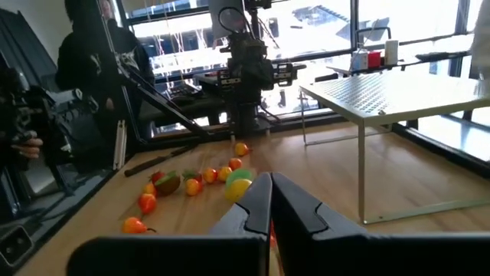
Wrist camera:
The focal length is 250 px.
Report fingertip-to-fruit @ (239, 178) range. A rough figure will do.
362 millimetres
